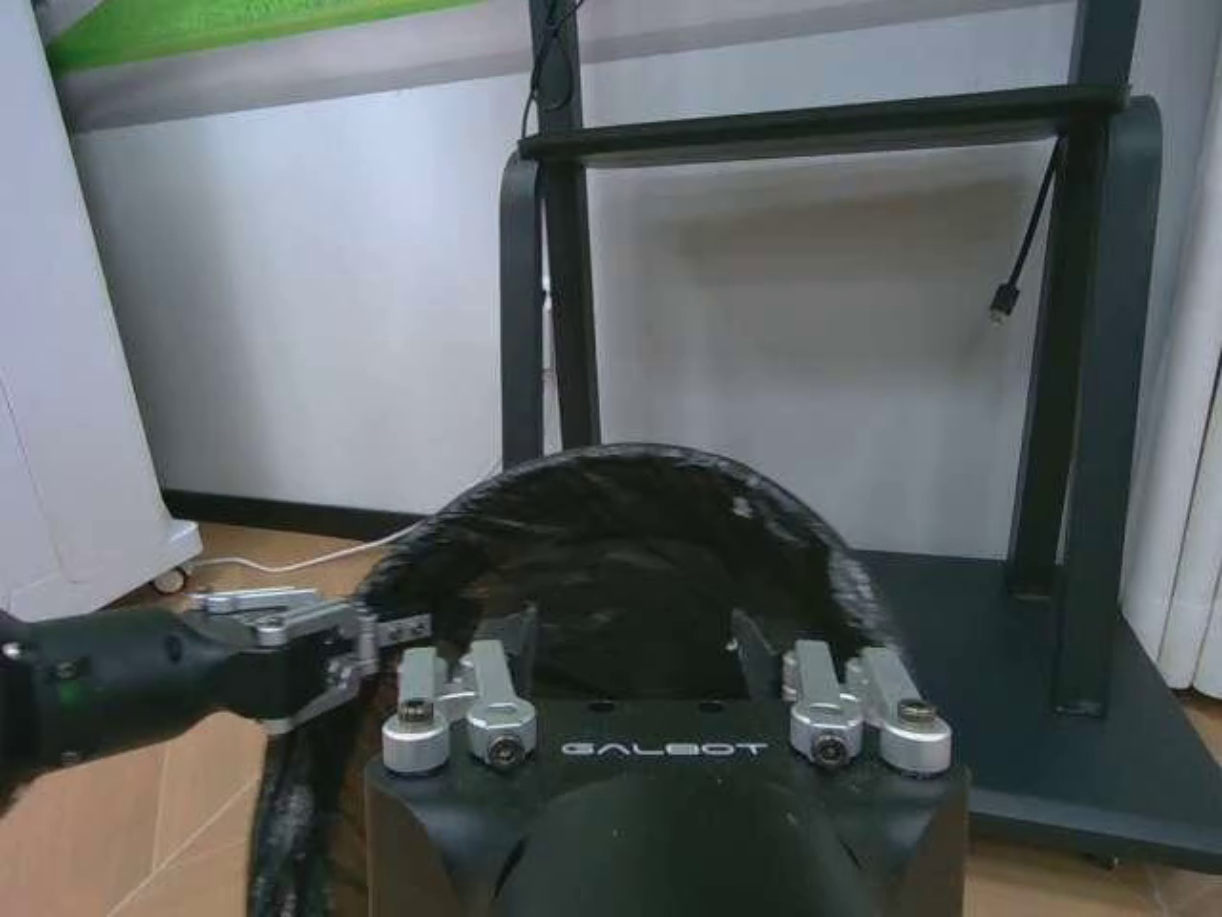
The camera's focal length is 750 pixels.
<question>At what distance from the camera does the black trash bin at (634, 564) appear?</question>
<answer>It's about 0.339 m away.</answer>
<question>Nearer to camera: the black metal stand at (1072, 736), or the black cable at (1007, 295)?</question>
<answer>the black metal stand</answer>
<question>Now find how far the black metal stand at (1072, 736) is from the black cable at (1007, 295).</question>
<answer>It's about 0.406 m.</answer>
